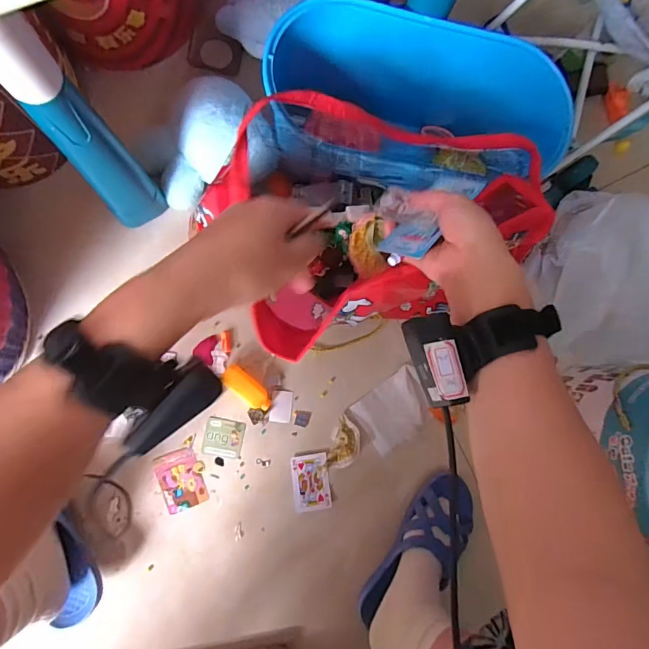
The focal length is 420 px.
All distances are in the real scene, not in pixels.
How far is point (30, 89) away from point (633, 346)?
0.791 m

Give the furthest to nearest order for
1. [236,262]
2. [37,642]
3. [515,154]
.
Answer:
[37,642] > [515,154] > [236,262]

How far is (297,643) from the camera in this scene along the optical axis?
0.646 metres

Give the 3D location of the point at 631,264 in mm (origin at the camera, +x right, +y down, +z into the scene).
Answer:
(439, -86, 600)

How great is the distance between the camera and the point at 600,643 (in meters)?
0.216

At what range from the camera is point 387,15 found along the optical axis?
50.0 centimetres

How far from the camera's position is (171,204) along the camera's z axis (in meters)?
0.637

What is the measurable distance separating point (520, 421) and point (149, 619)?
61.8 cm

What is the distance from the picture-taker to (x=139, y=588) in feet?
2.029

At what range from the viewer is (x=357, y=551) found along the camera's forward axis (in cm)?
66.5

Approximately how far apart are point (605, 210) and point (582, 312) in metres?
0.150

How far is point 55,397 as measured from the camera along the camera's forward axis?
0.706ft

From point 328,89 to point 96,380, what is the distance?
1.794 ft

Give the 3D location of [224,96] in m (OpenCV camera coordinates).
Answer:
(-0.137, -0.312, 0.569)

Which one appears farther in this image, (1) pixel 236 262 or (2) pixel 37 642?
(2) pixel 37 642

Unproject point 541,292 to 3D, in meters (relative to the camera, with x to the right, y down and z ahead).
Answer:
(0.357, -0.053, 0.690)

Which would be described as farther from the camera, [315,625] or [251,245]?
[315,625]

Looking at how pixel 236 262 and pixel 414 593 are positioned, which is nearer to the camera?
pixel 236 262

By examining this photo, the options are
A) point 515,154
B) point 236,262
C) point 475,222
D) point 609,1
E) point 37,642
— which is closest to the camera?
point 236,262

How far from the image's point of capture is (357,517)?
671mm

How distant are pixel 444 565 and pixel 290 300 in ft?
1.495

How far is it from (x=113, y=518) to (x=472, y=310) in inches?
23.32

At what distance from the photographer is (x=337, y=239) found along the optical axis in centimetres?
55.3
